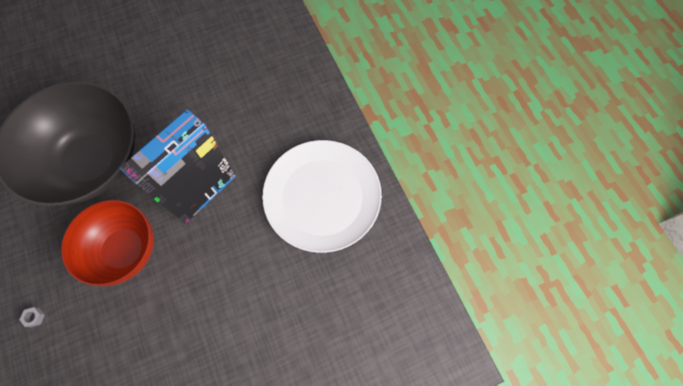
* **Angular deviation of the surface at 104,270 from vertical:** 55 deg
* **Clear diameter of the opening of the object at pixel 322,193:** 14.6 cm
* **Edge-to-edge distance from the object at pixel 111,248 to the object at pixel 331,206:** 13.2 cm
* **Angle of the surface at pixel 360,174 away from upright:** 68 deg
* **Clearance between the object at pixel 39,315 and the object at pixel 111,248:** 6.4 cm
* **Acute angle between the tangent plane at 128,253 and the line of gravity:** 90 deg
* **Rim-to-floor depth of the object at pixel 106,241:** 3.8 cm
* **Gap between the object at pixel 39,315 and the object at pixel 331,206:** 27.9 cm
